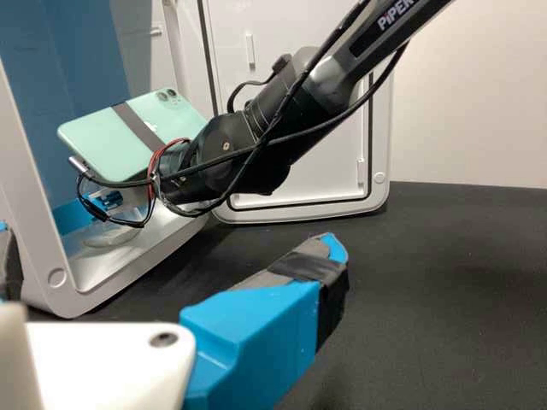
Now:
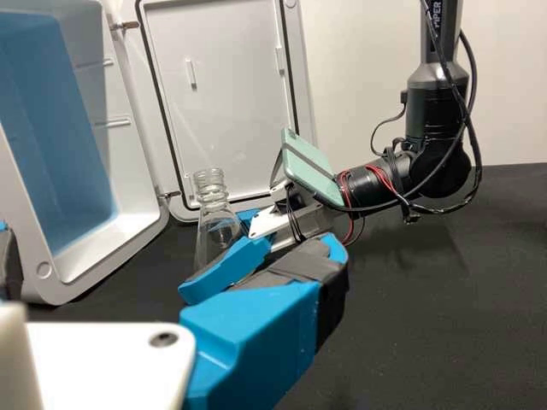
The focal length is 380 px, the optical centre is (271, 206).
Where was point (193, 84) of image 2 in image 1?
[251, 64]
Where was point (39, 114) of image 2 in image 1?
[79, 86]
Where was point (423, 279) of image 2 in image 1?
[540, 363]
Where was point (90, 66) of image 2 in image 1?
[136, 34]
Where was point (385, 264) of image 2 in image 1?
[480, 327]
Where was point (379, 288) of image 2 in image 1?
[474, 367]
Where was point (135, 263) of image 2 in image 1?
[165, 269]
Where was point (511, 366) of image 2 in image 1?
out of view
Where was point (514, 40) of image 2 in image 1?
out of view
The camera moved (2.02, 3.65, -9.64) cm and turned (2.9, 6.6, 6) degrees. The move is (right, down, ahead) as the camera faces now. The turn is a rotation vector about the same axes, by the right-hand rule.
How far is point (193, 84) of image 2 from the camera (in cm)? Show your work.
Same point in image 1: (251, 64)
Lens distortion: small
Corrected for the turn = (251, 64) rotated by (-2.9, -6.6, -6) degrees = (194, 89)
Shift in y = 89 − 84 = 5 px, too small to triangulate
Estimated depth ≈ 58.2 cm
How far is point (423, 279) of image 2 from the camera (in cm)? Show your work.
Same point in image 1: (540, 363)
Lens distortion: too large to triangulate
Estimated depth ≈ 40.4 cm
